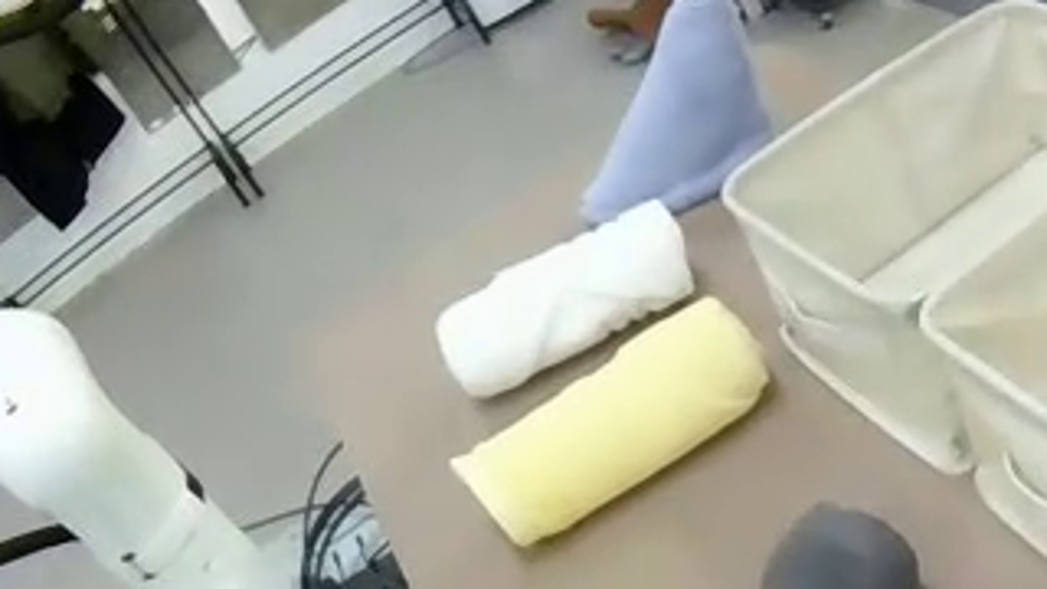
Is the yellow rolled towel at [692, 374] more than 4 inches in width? nope
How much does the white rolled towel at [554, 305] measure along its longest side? 8 inches
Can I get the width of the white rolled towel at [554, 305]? 3 inches
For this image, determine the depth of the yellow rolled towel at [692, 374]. 31 inches
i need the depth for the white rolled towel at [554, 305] 37 inches
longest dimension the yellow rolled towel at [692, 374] 8 inches
